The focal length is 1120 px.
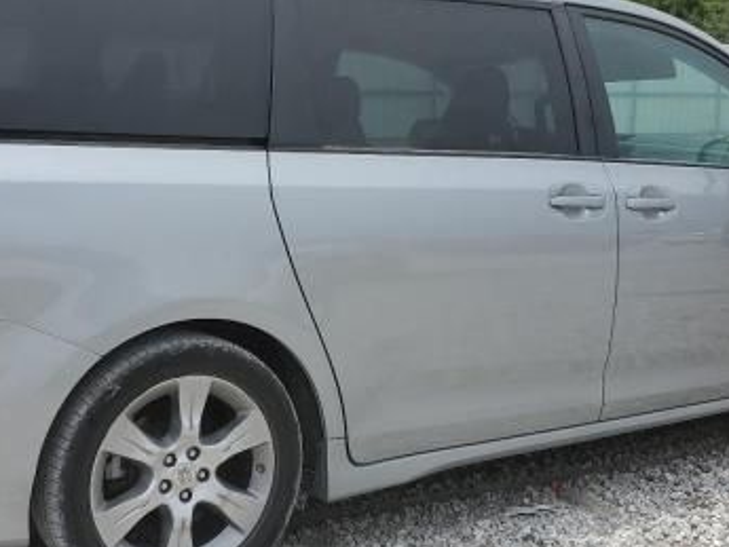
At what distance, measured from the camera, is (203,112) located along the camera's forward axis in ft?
9.70

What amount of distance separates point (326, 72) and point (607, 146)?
3.60ft

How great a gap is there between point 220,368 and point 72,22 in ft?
3.15

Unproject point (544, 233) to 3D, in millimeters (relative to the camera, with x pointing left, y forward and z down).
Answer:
(-551, 3503, -123)

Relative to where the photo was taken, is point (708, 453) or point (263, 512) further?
point (708, 453)

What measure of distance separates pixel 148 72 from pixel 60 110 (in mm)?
278

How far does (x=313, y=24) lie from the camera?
3.22m

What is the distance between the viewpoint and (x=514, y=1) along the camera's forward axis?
146 inches

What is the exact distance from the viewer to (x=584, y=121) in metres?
3.75

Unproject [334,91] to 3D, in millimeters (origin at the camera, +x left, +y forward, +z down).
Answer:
(86, 3195, -516)

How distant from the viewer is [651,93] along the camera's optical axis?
13.5ft

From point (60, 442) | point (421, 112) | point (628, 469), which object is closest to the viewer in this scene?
point (60, 442)

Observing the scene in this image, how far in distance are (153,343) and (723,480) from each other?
2.40 m

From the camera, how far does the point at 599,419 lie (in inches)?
150

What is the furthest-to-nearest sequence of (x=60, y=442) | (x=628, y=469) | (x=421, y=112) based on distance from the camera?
(x=628, y=469) > (x=421, y=112) > (x=60, y=442)

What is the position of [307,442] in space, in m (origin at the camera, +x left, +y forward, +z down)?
(0.16, 3.20, 0.49)

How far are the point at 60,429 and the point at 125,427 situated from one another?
17 cm

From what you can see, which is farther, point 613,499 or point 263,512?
point 613,499

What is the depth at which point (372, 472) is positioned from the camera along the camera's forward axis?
3282mm

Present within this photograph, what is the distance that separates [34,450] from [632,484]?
7.63ft

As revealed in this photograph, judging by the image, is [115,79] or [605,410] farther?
[605,410]

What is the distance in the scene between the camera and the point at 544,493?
400cm

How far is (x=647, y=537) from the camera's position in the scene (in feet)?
11.9
